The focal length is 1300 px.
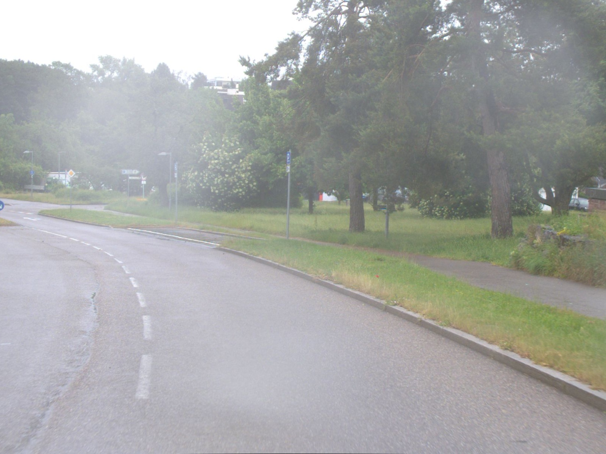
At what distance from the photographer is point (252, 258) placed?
3314 centimetres

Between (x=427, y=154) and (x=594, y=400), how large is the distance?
33664 millimetres

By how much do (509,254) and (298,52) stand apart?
66.4 feet

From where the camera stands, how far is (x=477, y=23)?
38056mm

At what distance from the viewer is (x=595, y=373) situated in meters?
10.6

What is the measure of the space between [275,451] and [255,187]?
2724 inches

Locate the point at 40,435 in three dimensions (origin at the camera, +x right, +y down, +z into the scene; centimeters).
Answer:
(-178, 141, 880)

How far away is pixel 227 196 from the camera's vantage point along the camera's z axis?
261 feet

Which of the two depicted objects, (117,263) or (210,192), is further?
(210,192)

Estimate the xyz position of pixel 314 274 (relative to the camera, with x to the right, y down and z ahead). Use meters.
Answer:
(0.23, 0.93, 25.66)

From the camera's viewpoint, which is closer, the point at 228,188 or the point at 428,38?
the point at 428,38

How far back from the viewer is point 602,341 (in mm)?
12739

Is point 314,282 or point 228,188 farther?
point 228,188

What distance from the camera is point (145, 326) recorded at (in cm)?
1614

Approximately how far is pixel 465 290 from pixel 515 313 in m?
3.50

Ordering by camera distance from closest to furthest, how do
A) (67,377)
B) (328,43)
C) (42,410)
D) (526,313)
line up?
(42,410) < (67,377) < (526,313) < (328,43)

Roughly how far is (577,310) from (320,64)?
33.0 meters

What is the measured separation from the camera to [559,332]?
13562 mm

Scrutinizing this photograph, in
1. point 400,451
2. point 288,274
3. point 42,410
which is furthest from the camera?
point 288,274

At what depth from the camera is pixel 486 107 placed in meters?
37.6

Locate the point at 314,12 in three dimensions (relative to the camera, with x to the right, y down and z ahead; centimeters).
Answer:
(48, -847, 5145)

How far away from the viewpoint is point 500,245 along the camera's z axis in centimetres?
3291

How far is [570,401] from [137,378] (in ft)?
12.6
